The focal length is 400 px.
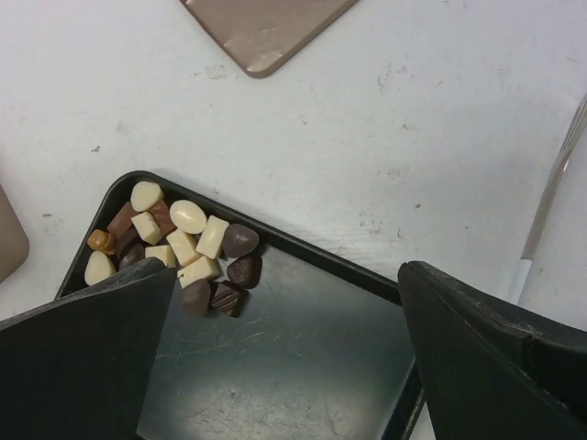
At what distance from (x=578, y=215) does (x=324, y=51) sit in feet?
0.872

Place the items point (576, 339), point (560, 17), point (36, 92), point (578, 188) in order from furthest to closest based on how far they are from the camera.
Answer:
point (36, 92) → point (560, 17) → point (578, 188) → point (576, 339)

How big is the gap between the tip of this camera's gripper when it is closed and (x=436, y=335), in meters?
0.059

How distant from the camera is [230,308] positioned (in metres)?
0.351

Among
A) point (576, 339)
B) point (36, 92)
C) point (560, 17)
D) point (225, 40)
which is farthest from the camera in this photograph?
point (36, 92)

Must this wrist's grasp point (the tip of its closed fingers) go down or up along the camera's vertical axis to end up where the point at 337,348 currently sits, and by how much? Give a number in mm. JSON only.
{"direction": "down", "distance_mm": 91}

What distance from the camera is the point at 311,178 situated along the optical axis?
371 millimetres

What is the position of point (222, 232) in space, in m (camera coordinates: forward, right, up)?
(0.365, -0.065, -0.011)

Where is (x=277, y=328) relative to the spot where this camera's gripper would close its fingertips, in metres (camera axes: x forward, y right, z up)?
(0.202, -0.010, -0.078)

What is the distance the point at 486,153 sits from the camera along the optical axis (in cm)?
33.6

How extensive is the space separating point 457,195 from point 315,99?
0.521 ft

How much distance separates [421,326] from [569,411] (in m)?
0.065

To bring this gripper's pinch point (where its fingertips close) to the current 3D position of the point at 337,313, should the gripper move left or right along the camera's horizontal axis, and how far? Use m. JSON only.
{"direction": "right", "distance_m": 0.041}

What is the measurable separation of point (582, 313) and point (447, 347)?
262 mm

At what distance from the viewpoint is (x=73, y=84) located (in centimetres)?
46.7

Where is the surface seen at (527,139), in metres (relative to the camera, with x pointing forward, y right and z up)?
(0.330, 0.195, 0.067)

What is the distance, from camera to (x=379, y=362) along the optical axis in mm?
326

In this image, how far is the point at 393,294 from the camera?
32.2 cm

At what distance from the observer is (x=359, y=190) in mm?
358

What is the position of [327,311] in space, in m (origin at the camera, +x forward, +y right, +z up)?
(0.344, 0.030, -0.079)

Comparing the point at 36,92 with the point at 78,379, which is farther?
the point at 36,92

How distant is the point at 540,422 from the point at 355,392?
279 mm

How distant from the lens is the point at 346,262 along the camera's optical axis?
1.067 ft

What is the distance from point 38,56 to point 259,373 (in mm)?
467

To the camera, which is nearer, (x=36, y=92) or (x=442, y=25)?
(x=442, y=25)

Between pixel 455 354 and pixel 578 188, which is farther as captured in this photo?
pixel 578 188

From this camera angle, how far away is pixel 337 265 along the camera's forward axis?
33.1 centimetres
